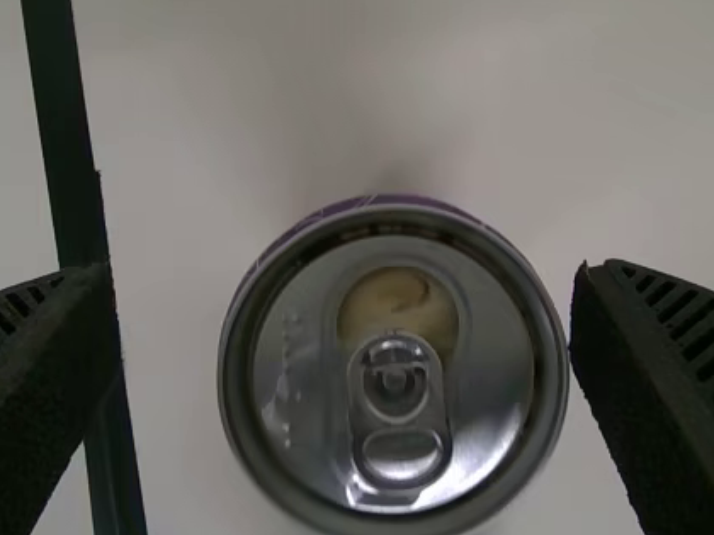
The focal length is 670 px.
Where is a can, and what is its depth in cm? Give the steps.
Location: (393, 366)
Edges: (261, 490), (520, 254)
Size in the image = sqrt((520 - 261)**2 + (490 - 254)**2) = 350 px
Actual size ~ 5.5 cm
Depth = focal length * actual size / size in the image = 670 * 5.5 / 350 = 10.5 cm
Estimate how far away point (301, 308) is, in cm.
10.3
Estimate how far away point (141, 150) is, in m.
0.250
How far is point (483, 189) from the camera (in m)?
0.255
